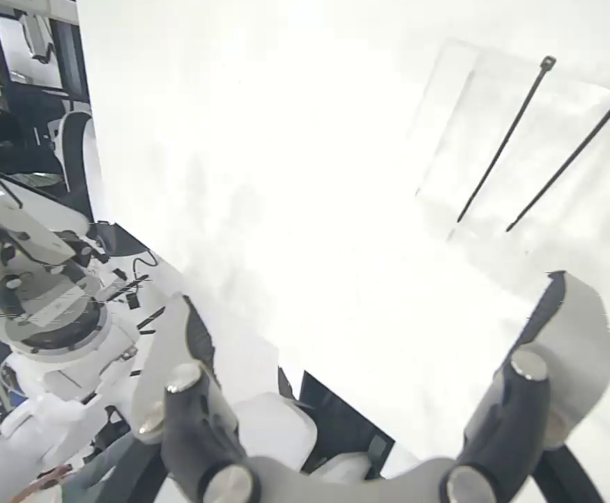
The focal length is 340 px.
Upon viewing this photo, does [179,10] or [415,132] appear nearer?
[415,132]

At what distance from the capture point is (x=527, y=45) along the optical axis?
6.33 inches

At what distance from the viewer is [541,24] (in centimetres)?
15.5

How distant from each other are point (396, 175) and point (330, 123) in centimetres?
7.4

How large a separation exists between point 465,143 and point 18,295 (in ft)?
1.07

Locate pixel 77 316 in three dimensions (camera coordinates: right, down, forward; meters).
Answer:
(-0.199, 0.061, 0.318)

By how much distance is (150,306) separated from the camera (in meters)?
2.63

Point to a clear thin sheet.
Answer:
(461, 109)

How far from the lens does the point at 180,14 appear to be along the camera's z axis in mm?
377

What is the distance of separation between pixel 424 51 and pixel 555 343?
20.0 centimetres

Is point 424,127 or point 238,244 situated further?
point 238,244

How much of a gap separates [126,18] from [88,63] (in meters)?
0.15

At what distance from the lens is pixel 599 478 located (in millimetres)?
159

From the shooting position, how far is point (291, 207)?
0.32 m

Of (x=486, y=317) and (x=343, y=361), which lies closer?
(x=486, y=317)

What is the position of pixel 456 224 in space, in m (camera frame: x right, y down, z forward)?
(0.106, -0.018, 0.204)

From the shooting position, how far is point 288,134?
301 mm

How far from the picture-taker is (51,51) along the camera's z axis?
2279 mm
